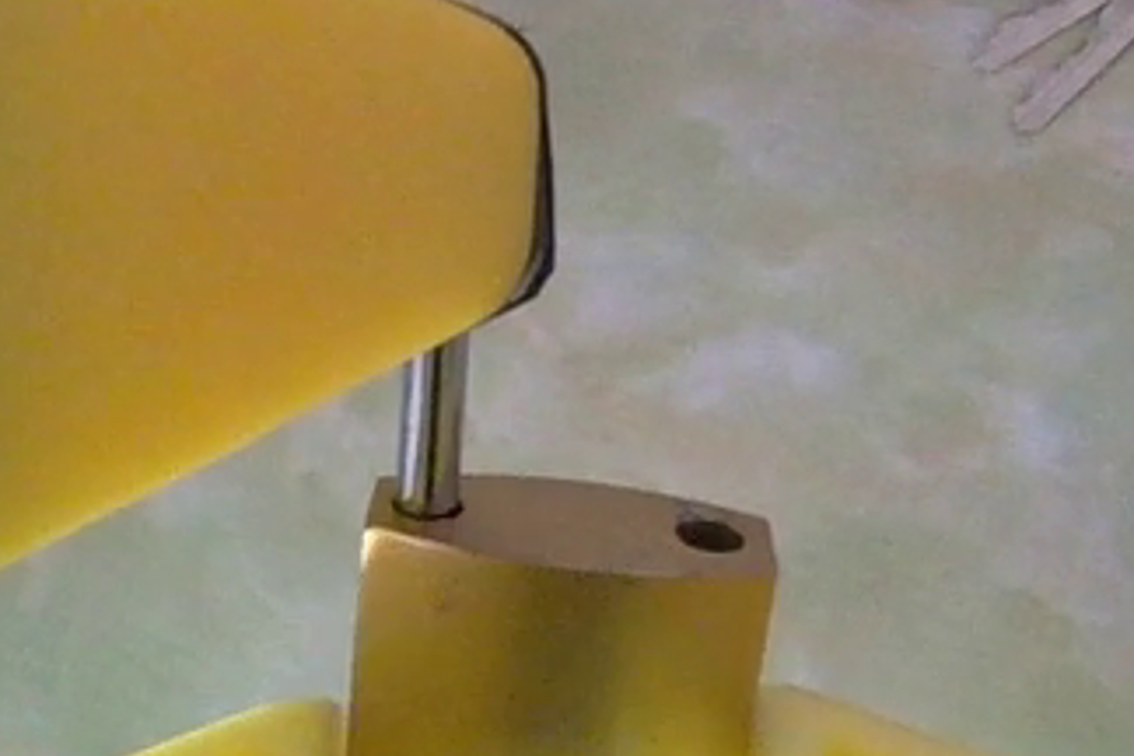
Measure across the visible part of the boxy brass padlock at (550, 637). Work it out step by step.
True size ≈ 2.4 cm
Endpoints: (361, 612), (760, 666)
Size in pixels = √((760 − 361)² + (666 − 612)²) = 403 px
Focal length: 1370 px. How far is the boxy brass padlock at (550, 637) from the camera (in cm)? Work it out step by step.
Depth = focal length × true size ÷ size in pixels = 1370 × 2.4 ÷ 403 = 8.2 cm
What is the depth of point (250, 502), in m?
0.20
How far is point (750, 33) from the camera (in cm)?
19.3
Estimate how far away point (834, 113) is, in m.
0.19
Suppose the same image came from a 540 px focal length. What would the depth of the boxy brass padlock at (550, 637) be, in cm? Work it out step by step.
Depth = focal length × true size ÷ size in pixels = 540 × 2.4 ÷ 403 = 3.2 cm
